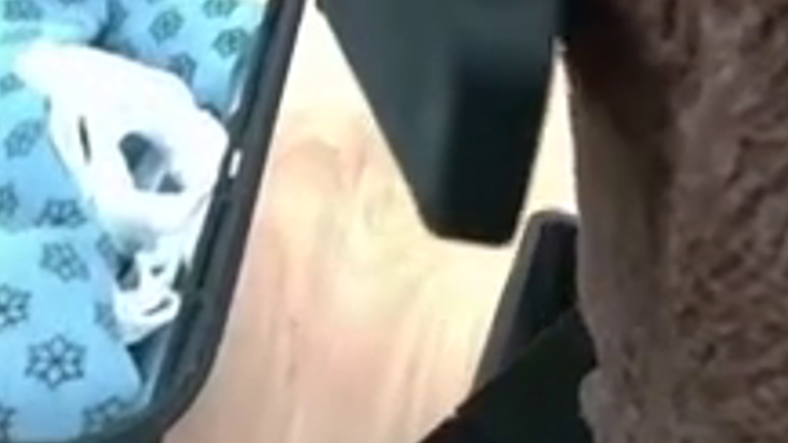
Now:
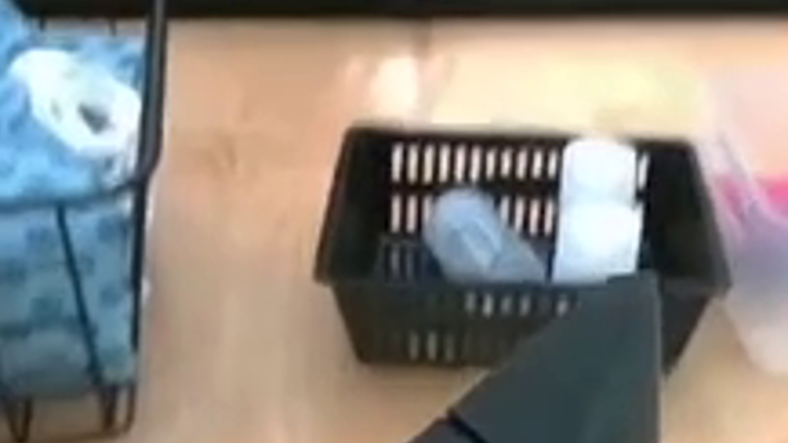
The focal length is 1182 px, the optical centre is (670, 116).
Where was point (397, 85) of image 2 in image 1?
hidden
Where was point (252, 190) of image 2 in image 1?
[373, 228]
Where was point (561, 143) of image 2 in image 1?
out of view
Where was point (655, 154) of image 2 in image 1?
out of view
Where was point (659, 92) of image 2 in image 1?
out of view
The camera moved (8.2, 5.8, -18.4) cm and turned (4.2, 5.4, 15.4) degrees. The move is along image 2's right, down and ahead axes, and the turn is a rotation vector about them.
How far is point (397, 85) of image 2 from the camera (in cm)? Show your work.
In image 1: hidden, so can't triangulate
Depth ≈ 65.0 cm
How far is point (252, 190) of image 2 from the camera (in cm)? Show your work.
In image 1: (373, 228)
Lens distortion: small
Without the rotation = (373, 228) rotated by (-4.2, -5.4, -15.4) degrees = (303, 413)
Shift in y = 413 − 190 = 223 px
Pixels from centre = 413 − 116 = 297 px
Depth = (focal length × move down − pixels from centre × move ahead) ÷ shift = (1182 × 5.8 − 297 × (-18.4)) ÷ 223 = (6855.6 − (-5464.8)) ÷ 223 = 12320.4 ÷ 223 = 55.2 cm
